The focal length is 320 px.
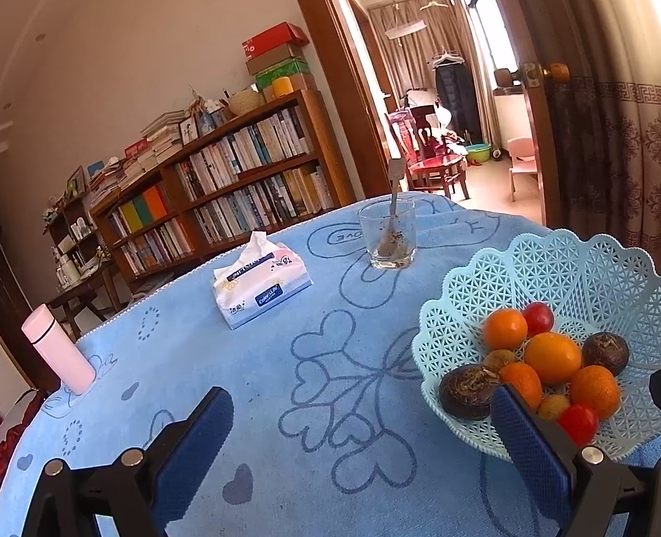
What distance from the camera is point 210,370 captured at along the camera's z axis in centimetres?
34.7

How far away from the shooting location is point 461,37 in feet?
11.616

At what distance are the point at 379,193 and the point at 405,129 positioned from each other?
1.592 metres

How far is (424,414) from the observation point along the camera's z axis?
0.213 meters

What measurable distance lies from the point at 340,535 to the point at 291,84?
4.401ft

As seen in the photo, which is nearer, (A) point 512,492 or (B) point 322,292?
(A) point 512,492

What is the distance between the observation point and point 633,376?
0.469ft

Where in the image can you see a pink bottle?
(58,349)

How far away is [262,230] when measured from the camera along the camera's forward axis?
4.907 feet

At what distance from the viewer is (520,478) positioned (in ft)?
0.463

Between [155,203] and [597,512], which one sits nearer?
[597,512]

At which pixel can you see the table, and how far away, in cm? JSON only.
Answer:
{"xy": [313, 501], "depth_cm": 17.9}

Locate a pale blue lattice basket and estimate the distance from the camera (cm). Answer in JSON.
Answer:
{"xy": [596, 275], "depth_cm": 20.9}

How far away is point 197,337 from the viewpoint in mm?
419

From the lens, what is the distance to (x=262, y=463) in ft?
0.721

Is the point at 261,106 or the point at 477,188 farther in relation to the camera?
the point at 477,188

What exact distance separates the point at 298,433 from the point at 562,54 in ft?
3.659

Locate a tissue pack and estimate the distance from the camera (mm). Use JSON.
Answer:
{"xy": [260, 286], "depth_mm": 408}

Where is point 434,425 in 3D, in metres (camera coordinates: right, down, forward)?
(0.073, 0.111, 0.201)

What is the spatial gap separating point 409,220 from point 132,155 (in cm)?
165.4

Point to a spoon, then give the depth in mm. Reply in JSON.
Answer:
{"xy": [392, 241], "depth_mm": 388}

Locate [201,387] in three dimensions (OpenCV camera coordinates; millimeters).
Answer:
(-147, 129, 324)
